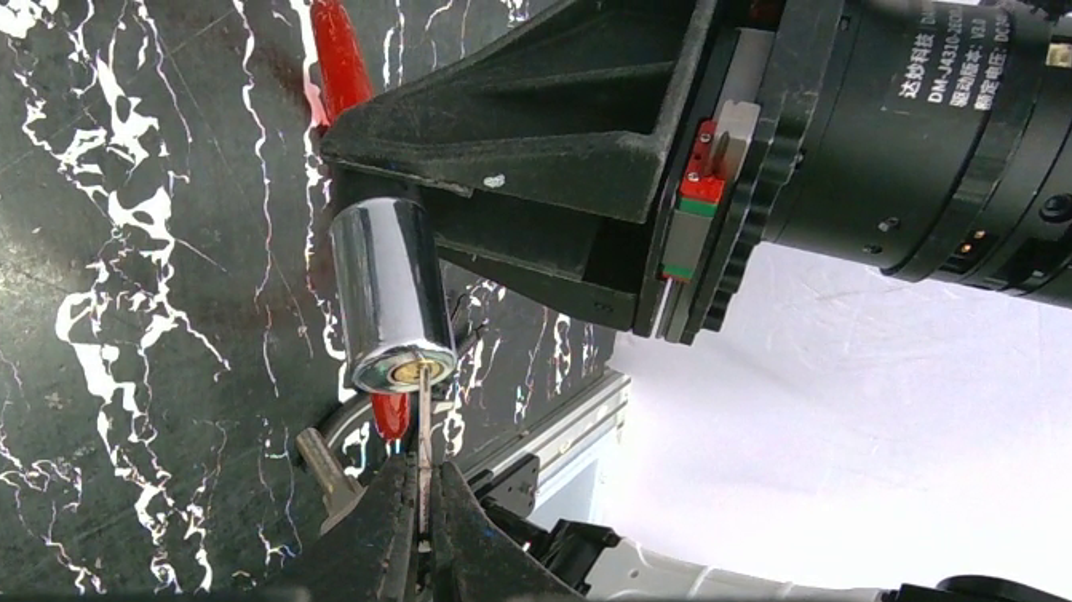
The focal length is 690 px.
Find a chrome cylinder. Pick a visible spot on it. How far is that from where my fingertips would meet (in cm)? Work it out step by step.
Where the fingertips would meet: pixel (422, 472), depth ≈ 14.9 cm
Chrome cylinder: pixel (392, 294), depth ≈ 14.8 cm
Ahead = object depth - fingertip depth = 14.8 - 14.9 = -0.1 cm
Right of the fingertips ≈ -0.6 cm
Down from the fingertips ≈ -3.8 cm
Distance = √(ahead² + right² + down²) = √((-0.1)² + (-0.6)² + (-3.8)²) = 3.8 cm
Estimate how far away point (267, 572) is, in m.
0.424
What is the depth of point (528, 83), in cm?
15.3
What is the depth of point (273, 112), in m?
0.320
